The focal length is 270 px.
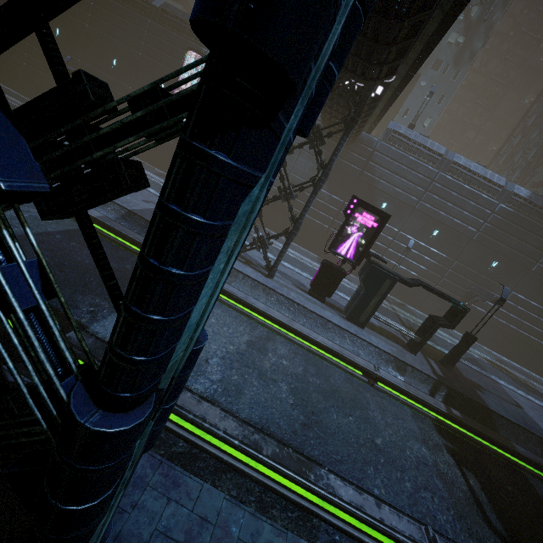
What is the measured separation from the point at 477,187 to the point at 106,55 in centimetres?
3773

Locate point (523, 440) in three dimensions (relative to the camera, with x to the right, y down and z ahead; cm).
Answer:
(1269, 854, 1370)

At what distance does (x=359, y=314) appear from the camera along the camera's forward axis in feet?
49.9

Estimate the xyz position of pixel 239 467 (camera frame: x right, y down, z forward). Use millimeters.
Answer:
(-732, 4499, 6246)

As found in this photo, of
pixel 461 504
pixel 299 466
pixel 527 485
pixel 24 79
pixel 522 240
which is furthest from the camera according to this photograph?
pixel 24 79

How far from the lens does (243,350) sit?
409 inches

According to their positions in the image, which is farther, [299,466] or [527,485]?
[527,485]

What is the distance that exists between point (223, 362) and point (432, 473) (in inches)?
321

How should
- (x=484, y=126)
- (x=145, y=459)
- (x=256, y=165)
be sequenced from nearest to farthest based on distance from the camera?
(x=256, y=165) → (x=145, y=459) → (x=484, y=126)

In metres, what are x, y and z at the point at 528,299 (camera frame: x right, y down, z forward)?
(24.61, 2.64, 26.03)

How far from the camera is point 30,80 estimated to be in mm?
28938

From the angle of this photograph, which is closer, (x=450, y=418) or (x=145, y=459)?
(x=145, y=459)

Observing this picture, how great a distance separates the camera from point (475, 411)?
13844mm

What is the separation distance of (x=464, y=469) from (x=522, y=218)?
23.7 meters

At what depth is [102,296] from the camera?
368 inches

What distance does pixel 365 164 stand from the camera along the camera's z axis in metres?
25.2

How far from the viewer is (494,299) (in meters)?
22.8

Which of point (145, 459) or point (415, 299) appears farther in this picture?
point (415, 299)

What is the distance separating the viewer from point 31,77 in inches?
1136

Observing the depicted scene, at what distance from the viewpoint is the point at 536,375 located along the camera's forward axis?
27.2 meters

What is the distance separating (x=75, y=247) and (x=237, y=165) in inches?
507

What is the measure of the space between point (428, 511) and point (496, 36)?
76.8 metres

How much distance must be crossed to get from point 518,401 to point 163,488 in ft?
72.1
